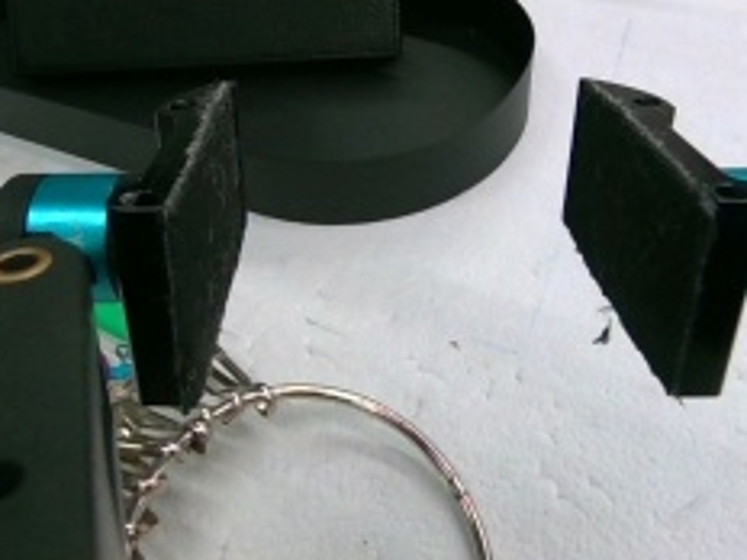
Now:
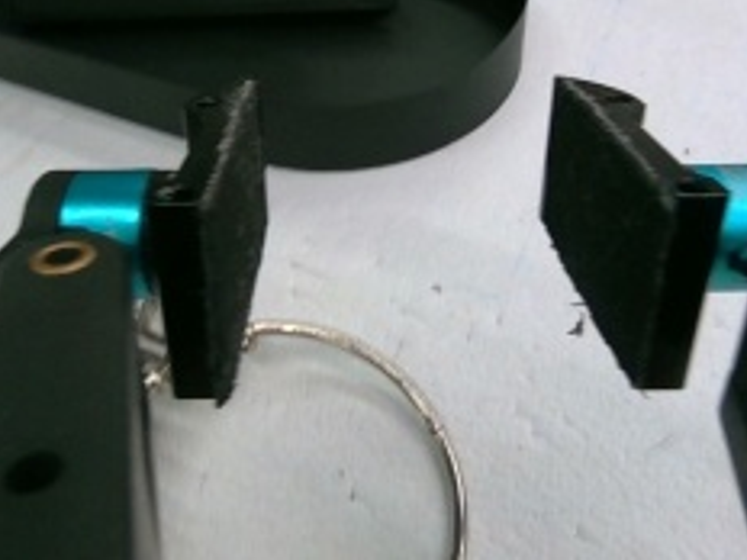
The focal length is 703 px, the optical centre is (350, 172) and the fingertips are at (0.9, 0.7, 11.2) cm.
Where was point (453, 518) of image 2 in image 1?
out of view
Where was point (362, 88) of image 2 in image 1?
[369, 137]
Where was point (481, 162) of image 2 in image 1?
[493, 213]
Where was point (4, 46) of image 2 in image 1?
[10, 99]
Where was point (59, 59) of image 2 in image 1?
[65, 112]
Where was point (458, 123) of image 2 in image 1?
[469, 173]
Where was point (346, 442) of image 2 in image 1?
[369, 509]
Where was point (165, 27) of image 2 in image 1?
[170, 76]
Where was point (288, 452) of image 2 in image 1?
[309, 520]
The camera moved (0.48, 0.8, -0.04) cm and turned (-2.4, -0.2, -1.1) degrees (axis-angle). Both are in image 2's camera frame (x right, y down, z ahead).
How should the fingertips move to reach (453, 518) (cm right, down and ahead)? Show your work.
Match in image 1: out of view, so can't triangulate
Depth by eye ≈ 16.3 cm
Right of the camera = (x − centre x) × depth / focal length = (453 − 350) × 16.3 / 703 = 2.4 cm
Down from the camera = (y − centre y) × depth / focal length = (518 − 172) × 16.3 / 703 = 8.0 cm
From the fingertips = (right, down, depth) − fingertips = (2.4, 8.0, 16.3) − (0.9, 0.7, 11.2) = (1.5, 7.3, 5.1) cm
If I closed now, would that point be between the fingertips? no
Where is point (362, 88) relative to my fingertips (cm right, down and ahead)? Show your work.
Match in image 1: (369, 137)
Lens distortion: small
Without the rotation = (369, 137) rotated by (2.4, 0.2, 1.1) degrees = (372, 108)
Shift in y = 108 − 88 = 20 px
Pixels from centre = 108 − 172 = -64 px
Depth = (focal length × move down − pixels from centre × move ahead) / shift = (703 × 0.8 − (-64) × (-0.04)) / 20 = (562.4 − 2.56) / 20 = 559.84 / 20 = 28.0 cm
Right of the camera = (x − centre x) × depth / focal length = (362 − 350) × 28.0 / 703 = 0.5 cm
Down from the camera = (y − centre y) × depth / focal length = (88 − 172) × 28.0 / 703 = -3.3 cm
From the fingertips = (right, down, depth) − fingertips = (0.5, -3.3, 28.0) − (0.9, 0.7, 11.2) = (-0.4, -4.0, 16.8) cm
If I closed now, would that point be between the fingertips? no
